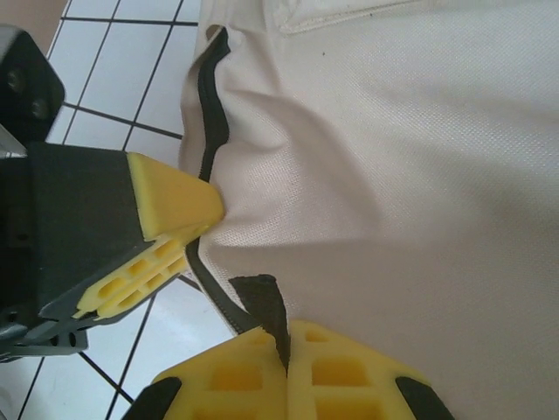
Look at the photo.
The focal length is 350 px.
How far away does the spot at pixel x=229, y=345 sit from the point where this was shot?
Around 0.076 meters.
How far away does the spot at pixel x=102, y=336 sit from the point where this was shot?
Around 0.280 meters.
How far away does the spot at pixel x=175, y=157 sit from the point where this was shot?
Around 0.282 meters.
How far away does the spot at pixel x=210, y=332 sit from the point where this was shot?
Around 0.231 meters.
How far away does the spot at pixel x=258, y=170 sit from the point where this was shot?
Around 0.224 meters.
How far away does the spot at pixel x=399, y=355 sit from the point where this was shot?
Around 0.185 meters.
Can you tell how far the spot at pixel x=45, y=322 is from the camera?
Around 0.106 meters.
